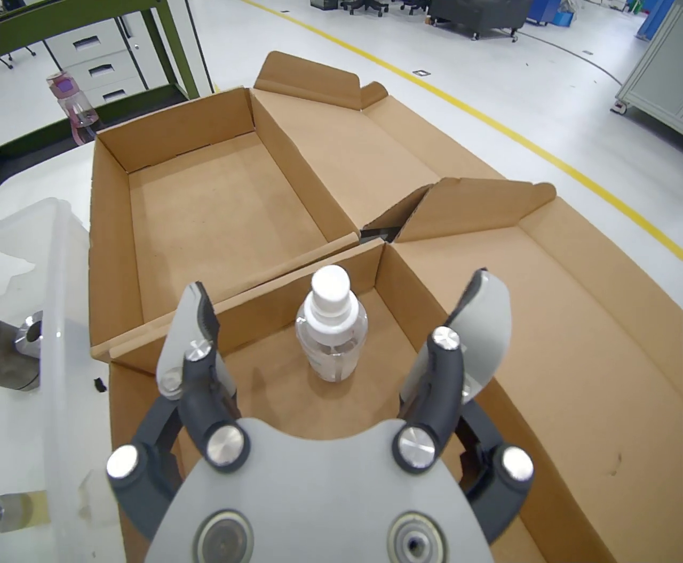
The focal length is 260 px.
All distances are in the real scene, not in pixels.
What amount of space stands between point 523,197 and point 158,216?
434mm

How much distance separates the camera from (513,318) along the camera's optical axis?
0.19m

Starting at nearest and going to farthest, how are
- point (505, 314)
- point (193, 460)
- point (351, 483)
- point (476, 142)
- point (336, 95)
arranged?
point (351, 483)
point (505, 314)
point (193, 460)
point (336, 95)
point (476, 142)

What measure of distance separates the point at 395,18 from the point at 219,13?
231.7 cm

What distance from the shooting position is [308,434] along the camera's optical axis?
0.638 ft

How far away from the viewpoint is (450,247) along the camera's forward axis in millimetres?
223

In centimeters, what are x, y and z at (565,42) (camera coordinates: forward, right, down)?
(263.9, 275.6, -270.6)

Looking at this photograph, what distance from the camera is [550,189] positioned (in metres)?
0.28

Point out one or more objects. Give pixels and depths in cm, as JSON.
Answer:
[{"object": "cardboard box", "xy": [560, 319], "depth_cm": 20.5}]

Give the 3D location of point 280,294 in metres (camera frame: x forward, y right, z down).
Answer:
(0.196, -0.041, 0.018)

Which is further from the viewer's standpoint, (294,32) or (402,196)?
(294,32)

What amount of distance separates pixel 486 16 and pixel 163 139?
354.9cm

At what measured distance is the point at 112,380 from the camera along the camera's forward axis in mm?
158

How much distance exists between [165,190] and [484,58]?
305.3 cm

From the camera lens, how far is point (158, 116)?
1.105 ft

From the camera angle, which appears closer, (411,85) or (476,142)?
(476,142)

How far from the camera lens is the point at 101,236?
238mm

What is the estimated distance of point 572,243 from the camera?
0.892 ft
